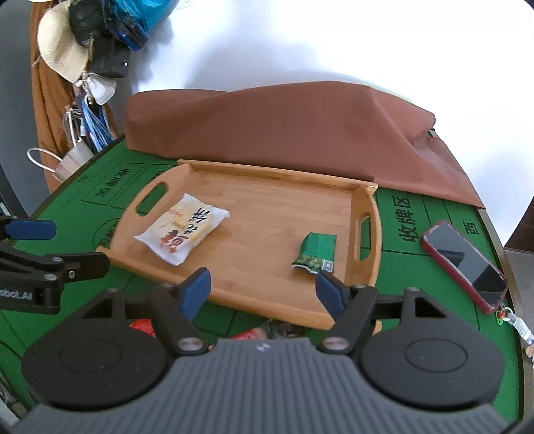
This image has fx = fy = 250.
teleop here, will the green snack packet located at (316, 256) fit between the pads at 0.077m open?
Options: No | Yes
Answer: Yes
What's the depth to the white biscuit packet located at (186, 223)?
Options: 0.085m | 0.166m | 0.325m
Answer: 0.325m
